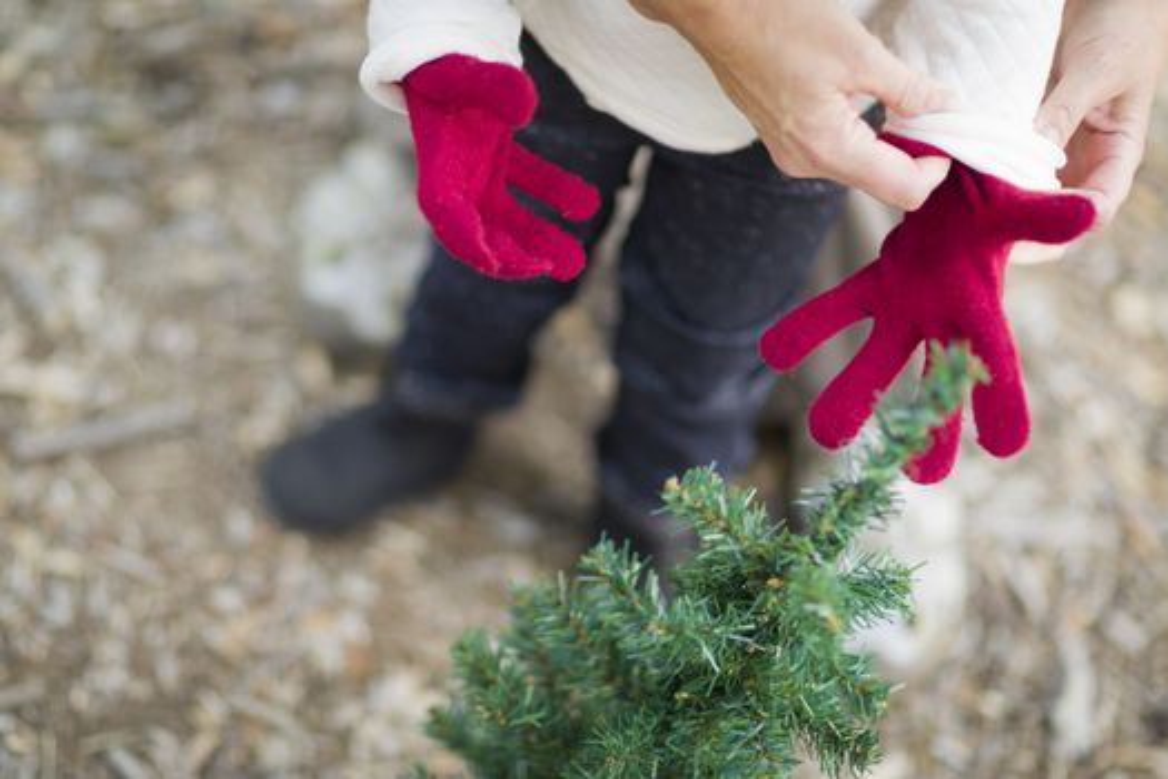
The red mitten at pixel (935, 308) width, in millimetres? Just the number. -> 88
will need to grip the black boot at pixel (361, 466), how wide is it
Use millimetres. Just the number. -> 66
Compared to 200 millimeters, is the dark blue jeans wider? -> yes
